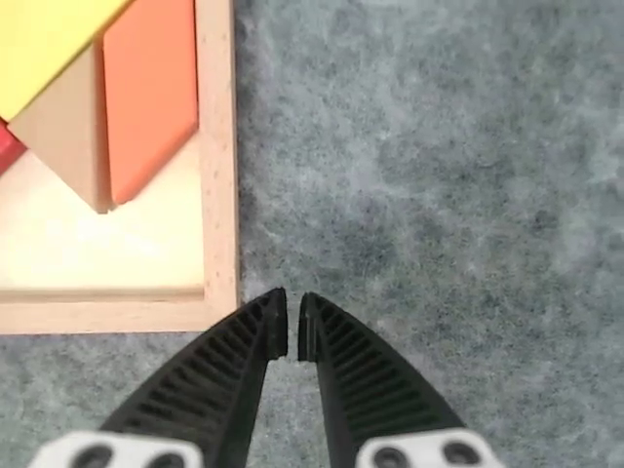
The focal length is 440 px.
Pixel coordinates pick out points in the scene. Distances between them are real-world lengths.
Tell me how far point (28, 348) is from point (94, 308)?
0.031 m

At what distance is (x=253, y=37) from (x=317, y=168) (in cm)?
4.4

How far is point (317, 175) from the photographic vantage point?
5.55 inches

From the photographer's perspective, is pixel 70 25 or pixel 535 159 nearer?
pixel 70 25

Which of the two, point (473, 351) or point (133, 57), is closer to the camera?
point (133, 57)

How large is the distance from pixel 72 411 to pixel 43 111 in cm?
9.5

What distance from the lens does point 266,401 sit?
147mm

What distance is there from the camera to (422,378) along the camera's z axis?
95 mm

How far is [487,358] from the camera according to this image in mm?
149

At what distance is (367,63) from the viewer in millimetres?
138

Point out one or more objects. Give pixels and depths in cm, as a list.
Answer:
- square wooden tray [216,146]: 13.0 cm

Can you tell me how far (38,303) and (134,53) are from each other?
0.258 feet

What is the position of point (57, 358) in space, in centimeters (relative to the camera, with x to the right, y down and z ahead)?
(-8.5, 4.0, 14.2)

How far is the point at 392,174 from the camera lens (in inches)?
5.59

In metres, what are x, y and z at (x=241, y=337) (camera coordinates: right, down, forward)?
(-0.020, 0.026, 0.110)

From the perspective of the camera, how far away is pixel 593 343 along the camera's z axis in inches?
5.94

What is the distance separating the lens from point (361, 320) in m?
0.146
